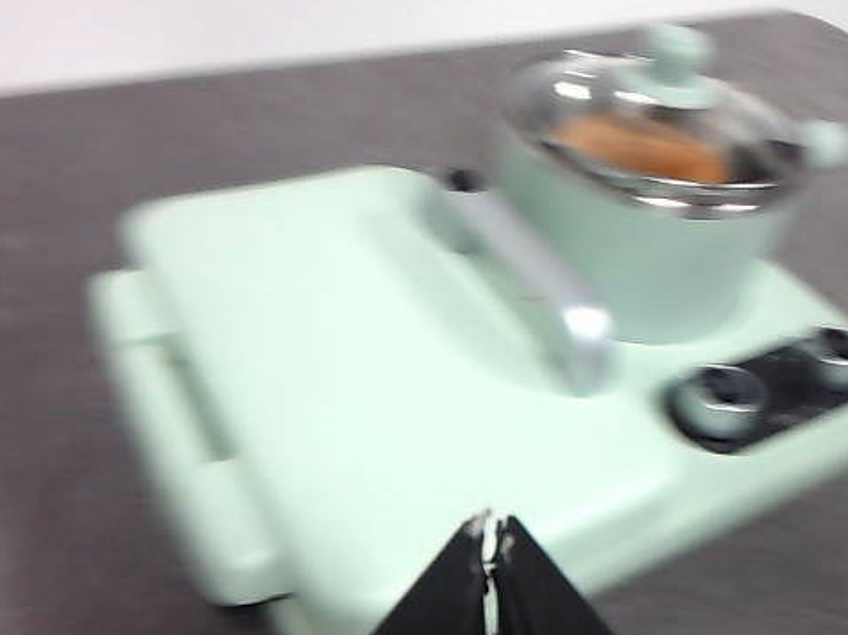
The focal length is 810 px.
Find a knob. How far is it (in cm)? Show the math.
Location: (718, 403)
Opposite edges: (676, 393), (762, 410)
Size in pixels = sqrt((762 - 676)**2 + (410 - 393)**2) = 88 px
Real size ~ 4.0 cm
Depth = focal length * real size / size in pixels = 810 * 4.0 / 88 = 36.8 cm
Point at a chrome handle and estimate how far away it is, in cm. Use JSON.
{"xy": [471, 219], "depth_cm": 37.6}
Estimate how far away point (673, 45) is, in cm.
39.6
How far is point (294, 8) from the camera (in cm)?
71.1
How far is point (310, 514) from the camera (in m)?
0.284
